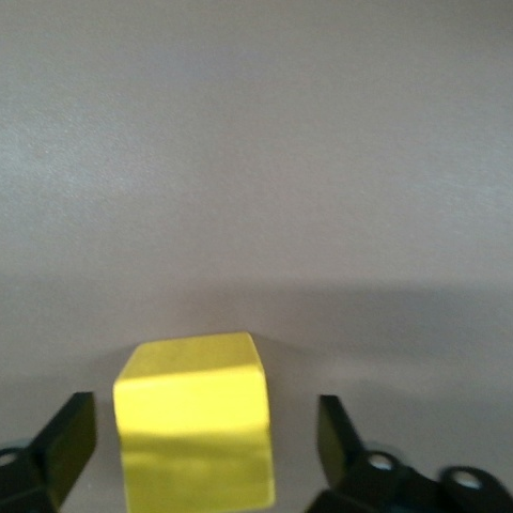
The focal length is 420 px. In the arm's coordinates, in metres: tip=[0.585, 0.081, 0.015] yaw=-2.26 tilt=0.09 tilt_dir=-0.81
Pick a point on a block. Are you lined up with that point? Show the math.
Block: pixel (195, 412)
Spot straight below the gripper: (210, 408)
Offset right in the picture ≈ -0.004 m
Offset up in the picture ≈ 0.011 m
Picture right, in the arm's axes = (cos(yaw), sin(yaw)) = (cos(-2.26), sin(-2.26)) = (-0.636, -0.772)
Picture up, in the arm's axes = (-sin(yaw), cos(yaw)) = (0.772, -0.636)
Move = offset right × picture right + offset up × picture up = -0.004 × (-0.636, -0.772) + 0.011 × (0.772, -0.636) = (0.011, -0.004) m
Target = tip + move = (0.585, 0.081) + (0.011, -0.004) = (0.596, 0.077) m
Distance to move = √(0.011² + (-0.004)²) = 0.012 m
Lined up (within 0.02 m)? 0.012 < 0.02, so yes
